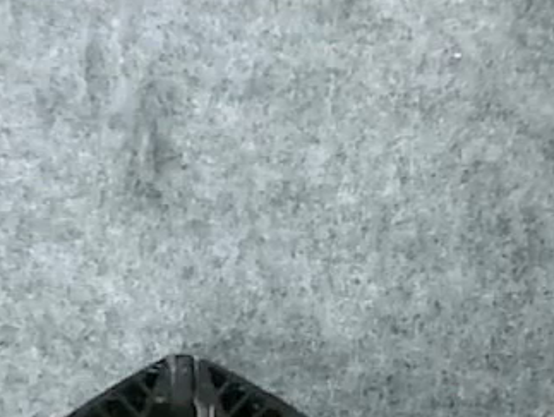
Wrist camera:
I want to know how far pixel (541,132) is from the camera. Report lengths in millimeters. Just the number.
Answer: 147
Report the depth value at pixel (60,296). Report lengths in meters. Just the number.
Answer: 0.138
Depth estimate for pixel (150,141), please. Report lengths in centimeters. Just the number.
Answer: 14.2
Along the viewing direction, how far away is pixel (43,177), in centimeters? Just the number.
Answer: 14.0
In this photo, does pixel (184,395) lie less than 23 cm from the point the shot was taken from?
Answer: Yes.
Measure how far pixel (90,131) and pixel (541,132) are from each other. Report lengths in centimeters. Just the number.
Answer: 8.2
